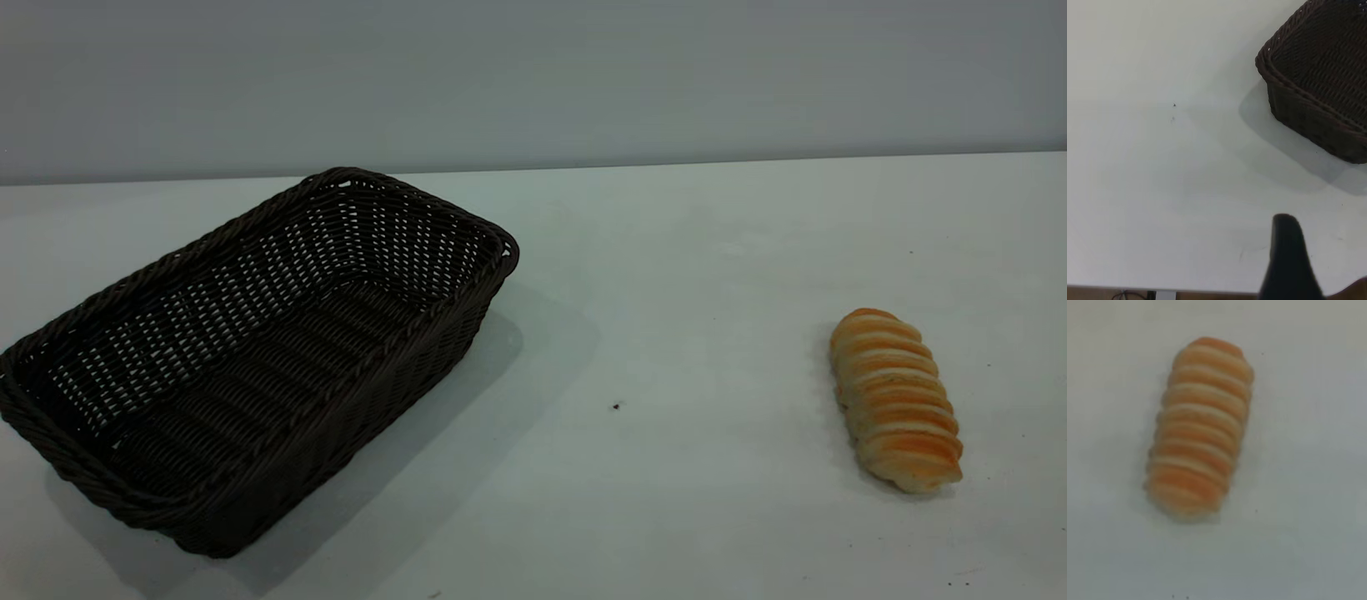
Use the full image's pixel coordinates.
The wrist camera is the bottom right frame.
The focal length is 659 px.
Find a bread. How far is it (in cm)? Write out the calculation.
Position in the image: (1197, 427)
Edges: (1157, 419), (1242, 439)
Apparent size = √((1242 − 1157)² + (439 − 419)²) = 87 px
Physical size ≈ 6.3 cm
Depth = focal length × physical size ÷ apparent size = 659 × 6.3 ÷ 87 = 47.7 cm
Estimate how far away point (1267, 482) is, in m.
0.485
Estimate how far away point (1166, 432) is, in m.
0.458
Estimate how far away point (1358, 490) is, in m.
0.482
